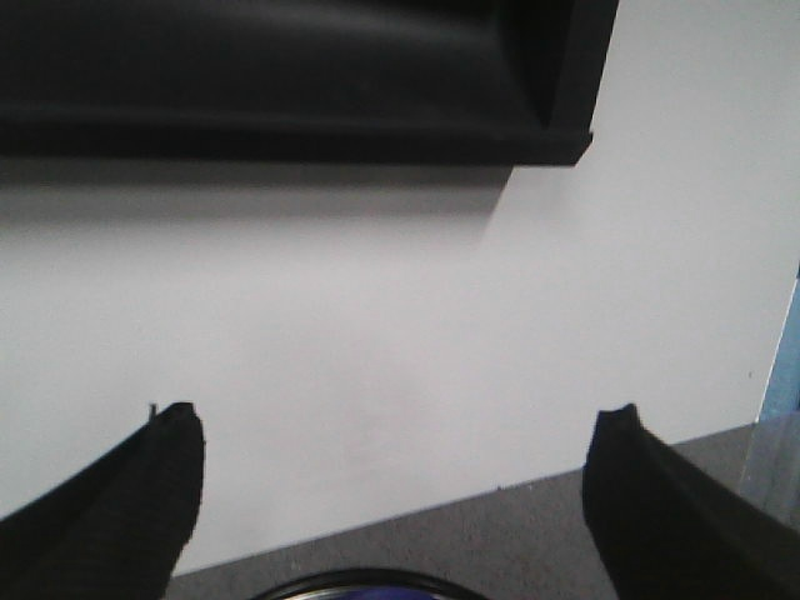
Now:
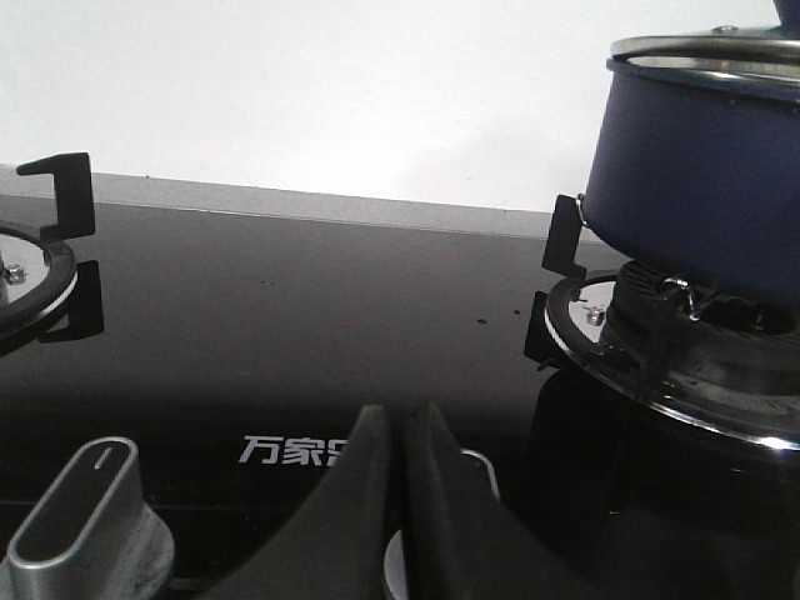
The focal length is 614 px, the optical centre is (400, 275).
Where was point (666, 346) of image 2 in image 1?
out of view
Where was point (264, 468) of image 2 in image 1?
out of view
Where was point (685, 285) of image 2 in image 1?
out of view
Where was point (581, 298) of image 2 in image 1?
out of view
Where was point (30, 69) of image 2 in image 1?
out of view
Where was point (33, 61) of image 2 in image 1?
out of view
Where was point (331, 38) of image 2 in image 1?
out of view
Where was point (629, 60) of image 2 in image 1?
out of view
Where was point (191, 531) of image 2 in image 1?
out of view
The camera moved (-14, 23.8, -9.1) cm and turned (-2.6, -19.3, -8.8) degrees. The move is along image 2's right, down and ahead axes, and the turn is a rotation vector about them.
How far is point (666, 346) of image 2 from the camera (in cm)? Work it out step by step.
Match in image 1: out of view, so can't triangulate
Estimated depth ≈ 29.5 cm
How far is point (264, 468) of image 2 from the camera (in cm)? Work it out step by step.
Match in image 1: out of view, so can't triangulate
Estimated depth ≈ 22.4 cm
